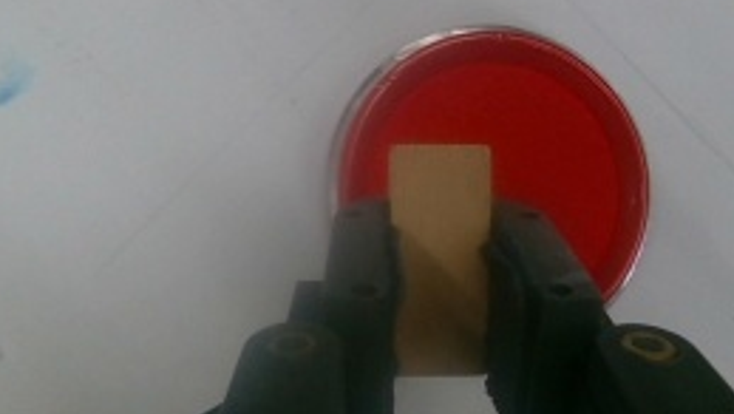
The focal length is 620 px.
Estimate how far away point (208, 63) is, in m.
0.153
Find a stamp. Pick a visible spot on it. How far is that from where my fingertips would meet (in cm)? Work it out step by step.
Where the fingertips would meet: at (433, 268), depth ≈ 11.2 cm
Stamp: at (437, 256), depth ≈ 9.4 cm
Forward = object depth − fingertip depth = 9.4 − 11.2 = -1.8 cm
Right of the fingertips ≈ -0.1 cm
Down from the fingertips ≈ -0.3 cm
Total distance = √(forward² + right² + down²) = √((-1.8)² + (-0.1)² + (-0.3)²) = 1.8 cm
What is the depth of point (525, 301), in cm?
7.8
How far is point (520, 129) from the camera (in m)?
0.152
